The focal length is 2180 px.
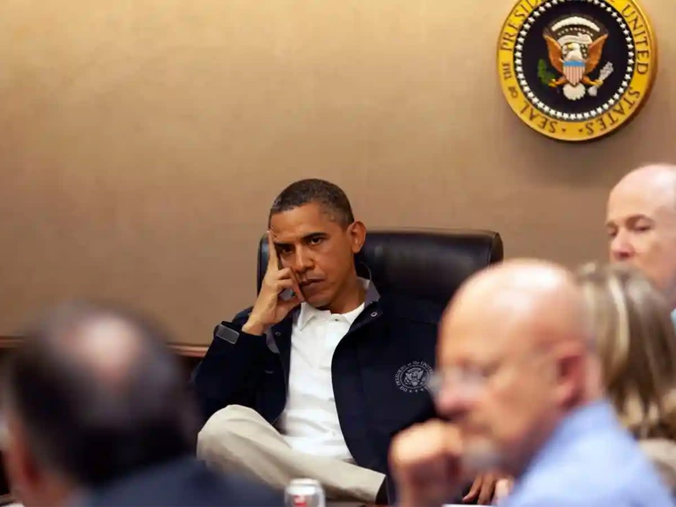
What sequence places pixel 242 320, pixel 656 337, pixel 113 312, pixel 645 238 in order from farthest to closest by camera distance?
pixel 242 320
pixel 645 238
pixel 656 337
pixel 113 312

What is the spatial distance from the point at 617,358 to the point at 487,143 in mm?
4402

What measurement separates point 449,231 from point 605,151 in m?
1.17

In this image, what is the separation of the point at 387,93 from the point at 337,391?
1.87m

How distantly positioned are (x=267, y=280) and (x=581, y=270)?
3.01 m

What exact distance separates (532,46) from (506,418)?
16.6ft

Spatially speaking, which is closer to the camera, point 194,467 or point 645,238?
point 194,467

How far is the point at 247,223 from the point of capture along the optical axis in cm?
826

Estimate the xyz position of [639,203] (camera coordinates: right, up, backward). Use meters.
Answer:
(0.70, 0.12, -5.07)

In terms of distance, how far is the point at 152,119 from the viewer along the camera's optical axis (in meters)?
8.41

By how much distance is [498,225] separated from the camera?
771cm

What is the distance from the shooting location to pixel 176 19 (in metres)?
8.28

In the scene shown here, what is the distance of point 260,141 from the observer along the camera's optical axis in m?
8.18

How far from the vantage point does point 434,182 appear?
307 inches

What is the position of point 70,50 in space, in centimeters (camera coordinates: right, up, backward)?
(-105, 80, -856)

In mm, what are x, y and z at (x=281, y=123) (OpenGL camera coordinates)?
(-211, 484, -8117)

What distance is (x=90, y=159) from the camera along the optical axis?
8.59 meters

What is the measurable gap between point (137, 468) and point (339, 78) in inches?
238

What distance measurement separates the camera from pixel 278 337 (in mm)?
6578

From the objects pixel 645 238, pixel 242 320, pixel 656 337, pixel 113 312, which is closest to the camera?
pixel 113 312

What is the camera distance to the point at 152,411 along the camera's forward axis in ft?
6.48

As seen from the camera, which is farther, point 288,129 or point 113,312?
point 288,129
